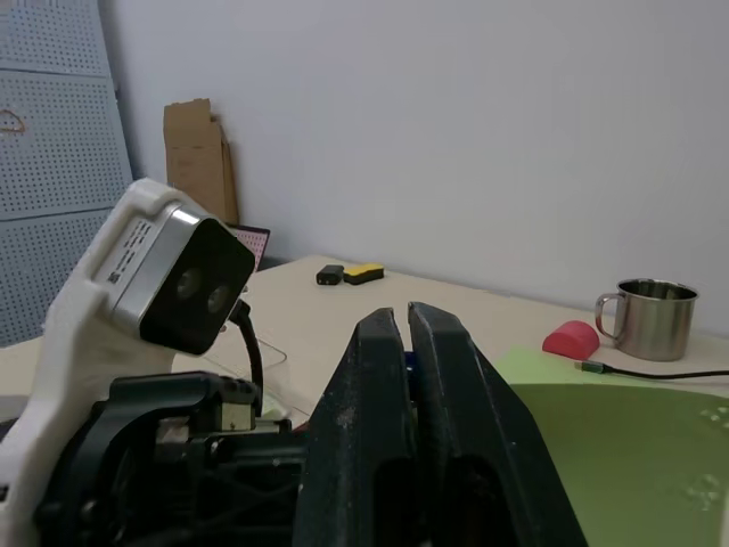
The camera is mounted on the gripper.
(1) Which would the camera see as farther away: the spot at x=467, y=372 or the spot at x=115, y=242?
Solution: The spot at x=115, y=242.
(2) Given the spot at x=39, y=394 and the spot at x=629, y=284, return the one closer to the camera.
Solution: The spot at x=39, y=394.
(3) distance camera the spot at x=197, y=251
Solution: Approximately 13 centimetres.
(4) What is the distance between the camera and the spot at x=187, y=114?
Solution: Approximately 111 centimetres.
(5) What's the depth of the spot at x=676, y=309 in this frame?
Solution: Approximately 46 centimetres.
(6) What is the distance between the spot at x=629, y=284 and the spot at x=39, y=394, measured point to point?
Solution: Approximately 56 centimetres.
(7) In the actual world, the spot at x=467, y=372 is how far from the spot at x=676, y=309?
Solution: Approximately 49 centimetres.
